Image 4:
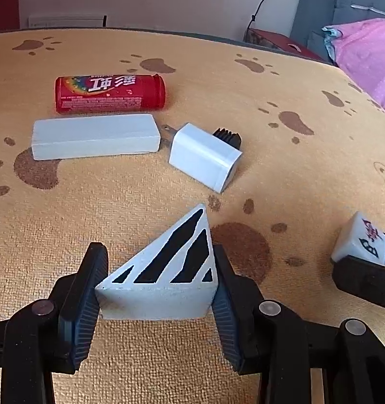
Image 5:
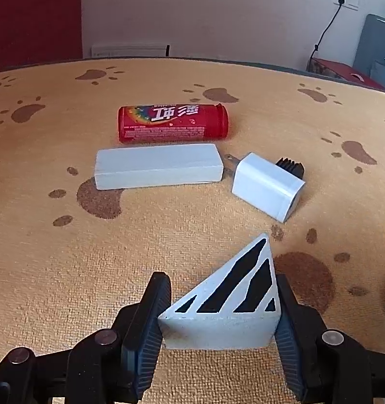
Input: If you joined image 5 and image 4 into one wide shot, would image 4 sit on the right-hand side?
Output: yes
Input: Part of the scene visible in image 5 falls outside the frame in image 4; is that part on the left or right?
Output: left
